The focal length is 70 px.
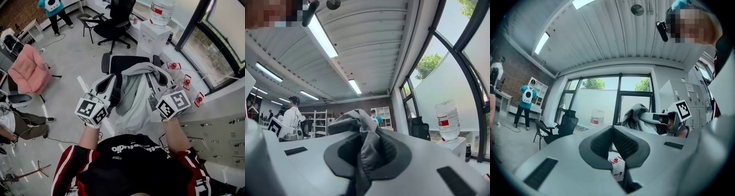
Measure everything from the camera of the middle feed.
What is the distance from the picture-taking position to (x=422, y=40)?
1047 mm

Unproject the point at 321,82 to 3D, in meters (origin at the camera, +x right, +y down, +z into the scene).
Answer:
(-2.183, -0.697, 2.990)

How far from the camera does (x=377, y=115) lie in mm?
4169

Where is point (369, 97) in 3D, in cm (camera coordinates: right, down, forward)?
(12.1, -1.2, 455.6)

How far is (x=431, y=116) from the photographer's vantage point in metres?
1.468

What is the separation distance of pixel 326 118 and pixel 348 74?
329.9 centimetres

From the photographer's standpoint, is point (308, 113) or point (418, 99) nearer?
point (418, 99)

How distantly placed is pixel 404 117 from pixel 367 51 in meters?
3.083

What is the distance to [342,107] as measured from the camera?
15.621ft

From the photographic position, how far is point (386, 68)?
2.454 metres

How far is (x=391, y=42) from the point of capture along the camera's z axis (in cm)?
145.9

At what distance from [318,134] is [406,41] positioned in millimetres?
6255

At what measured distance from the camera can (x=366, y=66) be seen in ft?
7.619

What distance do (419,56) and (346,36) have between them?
194.5 cm

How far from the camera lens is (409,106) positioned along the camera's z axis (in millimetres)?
2956

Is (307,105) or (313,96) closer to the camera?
(313,96)

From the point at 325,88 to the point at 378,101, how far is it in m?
3.326

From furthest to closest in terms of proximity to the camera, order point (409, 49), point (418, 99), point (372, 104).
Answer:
point (372, 104)
point (418, 99)
point (409, 49)

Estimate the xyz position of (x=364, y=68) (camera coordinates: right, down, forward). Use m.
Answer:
(-0.105, -1.055, 2.425)

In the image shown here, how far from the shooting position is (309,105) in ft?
16.791

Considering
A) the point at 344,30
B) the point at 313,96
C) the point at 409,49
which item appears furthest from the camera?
the point at 313,96

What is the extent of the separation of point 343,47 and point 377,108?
359.9 centimetres
